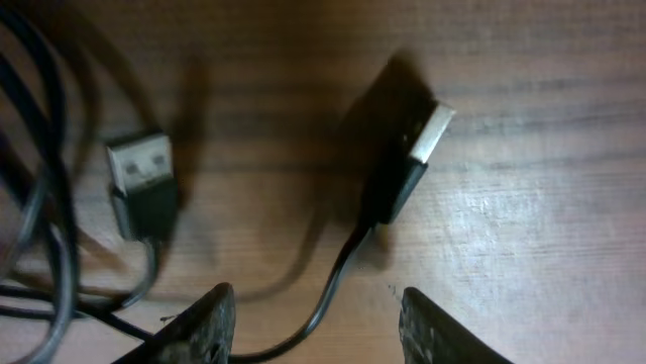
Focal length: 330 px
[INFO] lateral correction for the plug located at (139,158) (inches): left by 1.8
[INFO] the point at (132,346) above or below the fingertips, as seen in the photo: below
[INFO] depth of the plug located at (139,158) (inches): 3.3
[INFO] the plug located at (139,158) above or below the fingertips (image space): above
